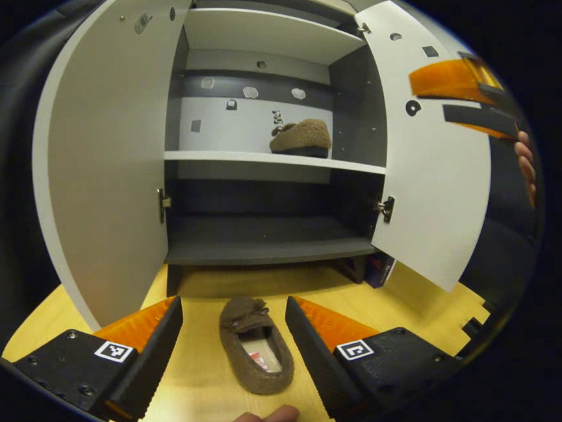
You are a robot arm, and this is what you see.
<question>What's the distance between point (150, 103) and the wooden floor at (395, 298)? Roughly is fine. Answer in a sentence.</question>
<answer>In the real scene, point (150, 103) and the wooden floor at (395, 298) are separated by 66 centimeters, point to point.</answer>
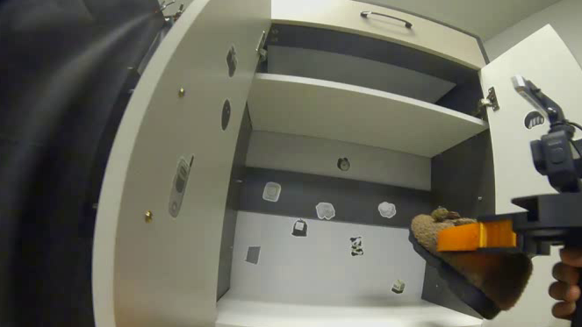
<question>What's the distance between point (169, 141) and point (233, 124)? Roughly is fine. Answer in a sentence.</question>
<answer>In the real scene, point (169, 141) and point (233, 124) are separated by 19 centimeters, point to point.</answer>
